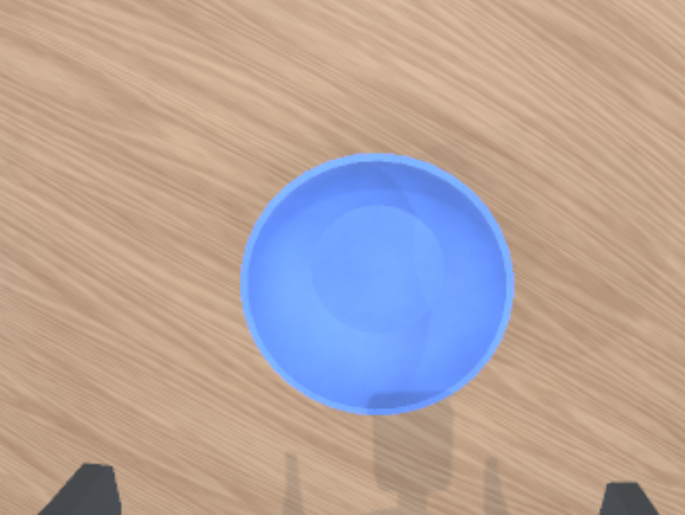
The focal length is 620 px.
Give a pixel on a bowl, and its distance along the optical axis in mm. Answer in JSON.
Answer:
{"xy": [377, 284], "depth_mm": 285}

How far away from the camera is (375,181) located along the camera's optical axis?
0.870 ft

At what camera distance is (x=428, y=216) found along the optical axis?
0.896 ft

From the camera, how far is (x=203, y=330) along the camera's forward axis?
0.990ft

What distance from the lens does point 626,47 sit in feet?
0.83

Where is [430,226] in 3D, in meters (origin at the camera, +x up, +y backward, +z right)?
(0.014, -0.276, 0.039)

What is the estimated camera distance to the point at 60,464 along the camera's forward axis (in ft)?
1.08

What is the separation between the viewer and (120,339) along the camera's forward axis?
0.31 metres

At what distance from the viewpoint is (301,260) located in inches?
11.10

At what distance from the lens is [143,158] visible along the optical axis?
283 mm

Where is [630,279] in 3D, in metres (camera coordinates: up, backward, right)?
(-0.008, -0.279, 0.138)
